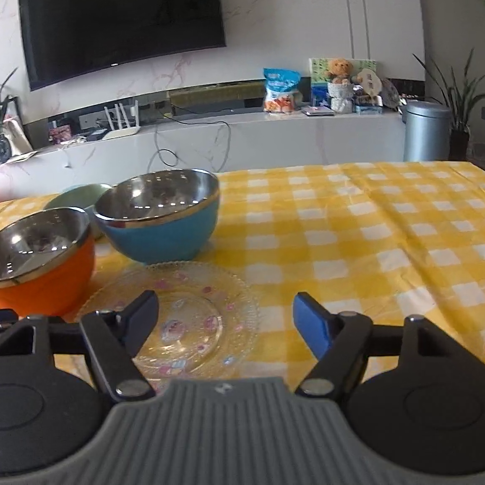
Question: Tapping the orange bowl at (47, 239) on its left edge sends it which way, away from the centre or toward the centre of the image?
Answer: Toward the centre

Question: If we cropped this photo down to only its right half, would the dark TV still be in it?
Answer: No

